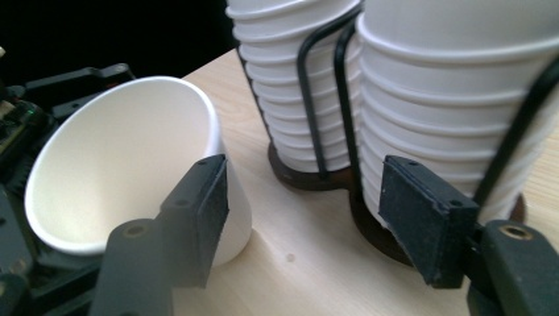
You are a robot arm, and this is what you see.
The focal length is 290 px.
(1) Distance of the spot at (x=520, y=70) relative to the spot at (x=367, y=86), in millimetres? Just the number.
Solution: 59
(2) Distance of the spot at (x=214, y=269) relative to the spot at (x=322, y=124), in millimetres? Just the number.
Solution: 132
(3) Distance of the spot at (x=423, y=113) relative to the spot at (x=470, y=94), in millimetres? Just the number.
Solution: 18
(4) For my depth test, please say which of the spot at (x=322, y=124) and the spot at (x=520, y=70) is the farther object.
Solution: spot at (x=322, y=124)
